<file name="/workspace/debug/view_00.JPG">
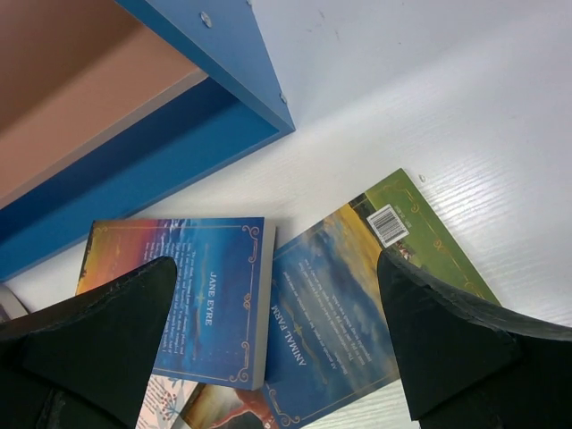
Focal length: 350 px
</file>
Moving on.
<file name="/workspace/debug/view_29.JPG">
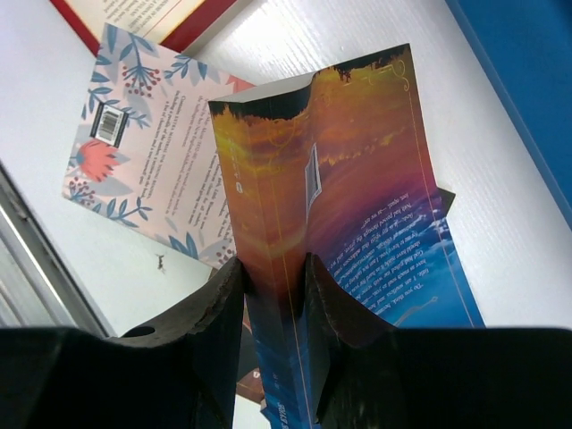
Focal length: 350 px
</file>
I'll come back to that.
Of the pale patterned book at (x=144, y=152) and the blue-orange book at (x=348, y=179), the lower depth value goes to the blue-orange book.
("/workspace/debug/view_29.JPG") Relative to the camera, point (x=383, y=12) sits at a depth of 24.8 centimeters.
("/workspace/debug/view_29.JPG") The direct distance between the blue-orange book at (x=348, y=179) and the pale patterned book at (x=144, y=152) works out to 15.0 centimeters.
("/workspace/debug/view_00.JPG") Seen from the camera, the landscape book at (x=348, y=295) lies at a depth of 30.0 centimeters.
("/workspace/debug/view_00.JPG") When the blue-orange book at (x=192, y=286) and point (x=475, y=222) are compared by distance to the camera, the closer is point (x=475, y=222).
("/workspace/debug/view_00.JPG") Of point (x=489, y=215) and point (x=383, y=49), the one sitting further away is point (x=383, y=49).
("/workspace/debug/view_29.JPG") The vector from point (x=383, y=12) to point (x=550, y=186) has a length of 17.0 centimeters.
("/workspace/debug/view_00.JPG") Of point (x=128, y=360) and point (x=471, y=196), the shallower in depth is point (x=128, y=360).
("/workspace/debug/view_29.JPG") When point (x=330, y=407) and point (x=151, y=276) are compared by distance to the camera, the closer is point (x=330, y=407).
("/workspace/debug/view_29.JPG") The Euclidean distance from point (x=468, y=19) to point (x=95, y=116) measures 26.3 centimeters.
